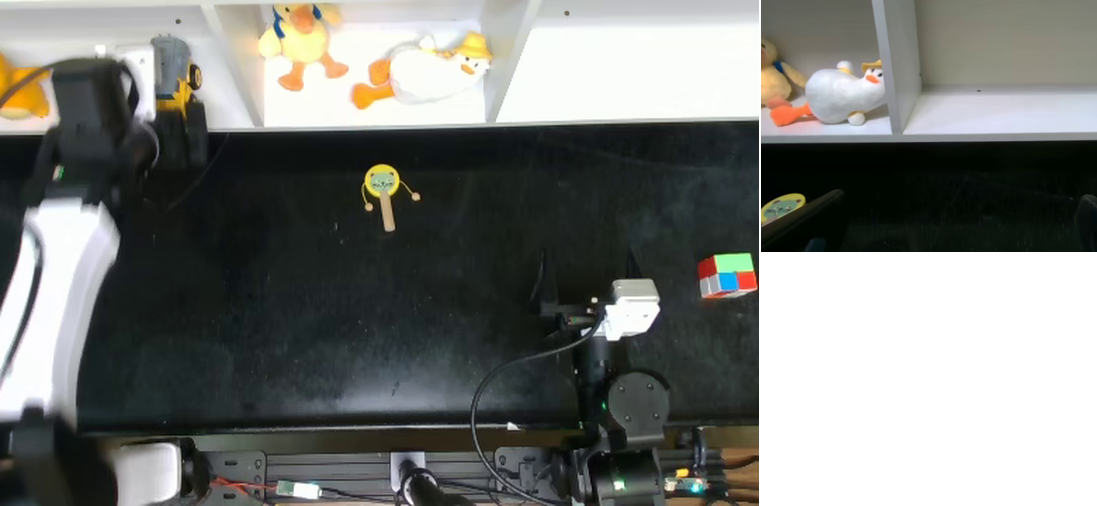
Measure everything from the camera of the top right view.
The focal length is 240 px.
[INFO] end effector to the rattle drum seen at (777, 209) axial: 0.138 m
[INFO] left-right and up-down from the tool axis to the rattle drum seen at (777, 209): 0.241 m to the left, 0.169 m down
